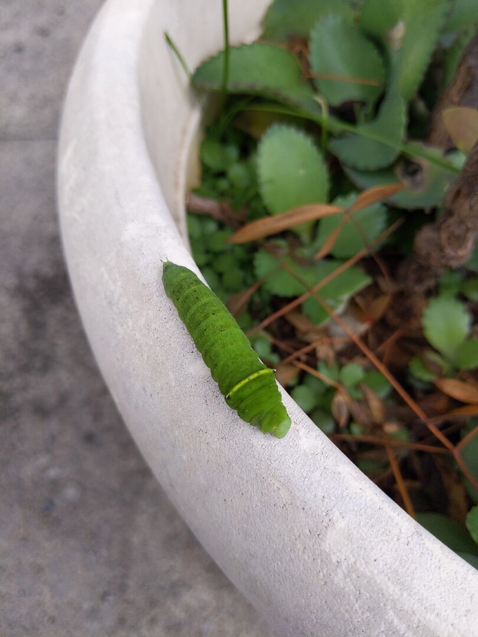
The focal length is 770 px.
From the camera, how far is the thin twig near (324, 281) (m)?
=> About 0.271 m
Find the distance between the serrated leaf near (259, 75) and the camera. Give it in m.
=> About 0.278 m
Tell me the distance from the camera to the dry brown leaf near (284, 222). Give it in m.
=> About 0.264 m
